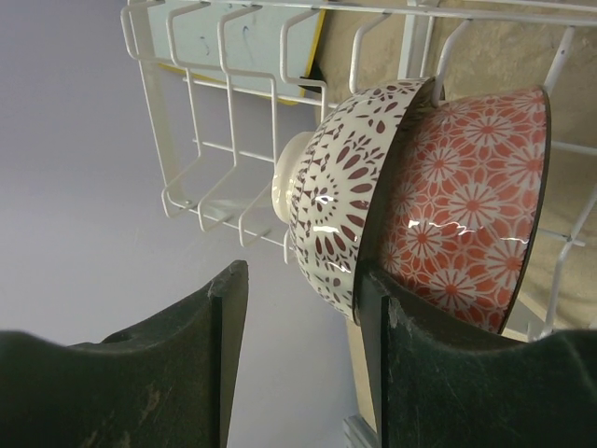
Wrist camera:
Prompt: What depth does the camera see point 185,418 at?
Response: Close to 7.3 cm.

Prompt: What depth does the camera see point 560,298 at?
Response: Close to 21.1 cm.

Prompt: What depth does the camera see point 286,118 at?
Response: Close to 54.0 cm.

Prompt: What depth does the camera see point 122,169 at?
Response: Close to 48.5 cm.

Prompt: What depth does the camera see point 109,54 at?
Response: Close to 47.0 cm.

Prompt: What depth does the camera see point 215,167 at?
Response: Close to 52.1 cm.

